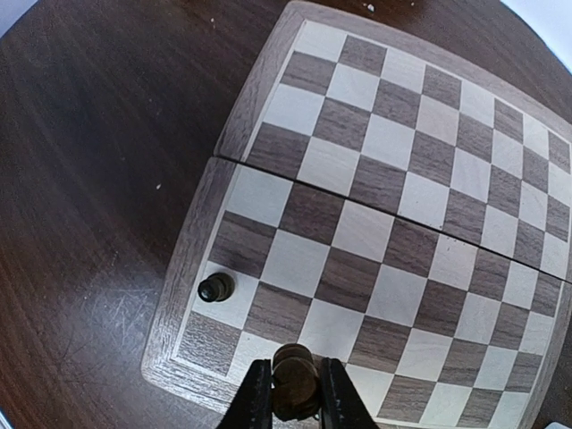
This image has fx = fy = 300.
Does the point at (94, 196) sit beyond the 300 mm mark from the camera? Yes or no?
No

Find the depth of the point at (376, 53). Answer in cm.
18.8 cm

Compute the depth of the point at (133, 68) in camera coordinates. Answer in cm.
21.1 cm

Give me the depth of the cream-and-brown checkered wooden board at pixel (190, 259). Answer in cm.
16.1 cm

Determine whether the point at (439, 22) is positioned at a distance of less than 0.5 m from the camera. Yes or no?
Yes

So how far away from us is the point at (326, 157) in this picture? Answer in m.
0.173 m

